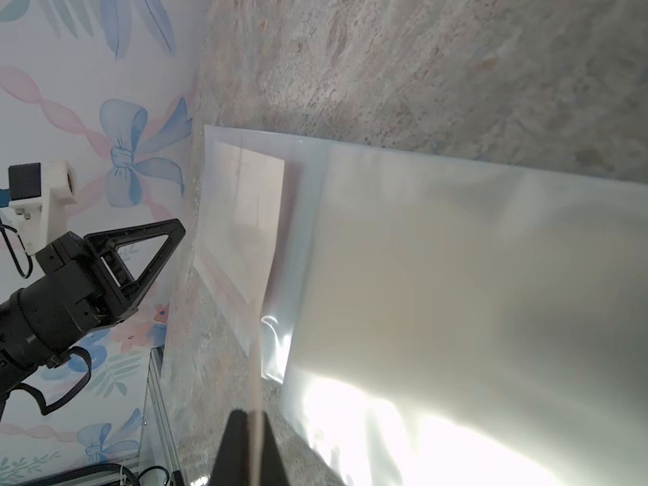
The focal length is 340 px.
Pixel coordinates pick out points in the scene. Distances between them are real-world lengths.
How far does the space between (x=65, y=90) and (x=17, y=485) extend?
0.68 meters

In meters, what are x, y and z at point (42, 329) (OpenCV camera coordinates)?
(-0.206, 0.060, 0.216)

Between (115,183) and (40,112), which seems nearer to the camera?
(40,112)

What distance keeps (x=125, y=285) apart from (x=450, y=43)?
0.26 m

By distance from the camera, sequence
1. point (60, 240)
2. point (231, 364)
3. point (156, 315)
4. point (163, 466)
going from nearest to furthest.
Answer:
1. point (60, 240)
2. point (231, 364)
3. point (163, 466)
4. point (156, 315)

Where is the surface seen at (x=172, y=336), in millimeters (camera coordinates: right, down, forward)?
(-227, 130, 476)

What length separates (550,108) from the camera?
0.13 metres

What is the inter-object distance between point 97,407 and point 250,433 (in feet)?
2.25

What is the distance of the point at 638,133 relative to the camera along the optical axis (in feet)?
0.36

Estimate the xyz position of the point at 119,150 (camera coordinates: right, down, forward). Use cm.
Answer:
(-28.4, -12.0, 42.5)

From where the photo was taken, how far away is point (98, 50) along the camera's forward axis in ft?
1.21

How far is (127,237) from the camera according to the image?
260mm

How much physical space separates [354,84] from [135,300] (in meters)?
0.21

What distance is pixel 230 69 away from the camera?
1.028ft

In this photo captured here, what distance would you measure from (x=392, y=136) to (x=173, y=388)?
462mm

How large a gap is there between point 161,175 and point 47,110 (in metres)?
0.16

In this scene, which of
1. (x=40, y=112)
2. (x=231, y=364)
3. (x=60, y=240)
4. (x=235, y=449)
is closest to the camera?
(x=235, y=449)

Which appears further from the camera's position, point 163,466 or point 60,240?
point 163,466

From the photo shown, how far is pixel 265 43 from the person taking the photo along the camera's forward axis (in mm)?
263

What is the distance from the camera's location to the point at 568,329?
12.3cm

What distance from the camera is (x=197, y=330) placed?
0.39 metres

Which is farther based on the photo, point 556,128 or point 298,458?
point 298,458

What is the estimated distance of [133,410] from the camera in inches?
24.70
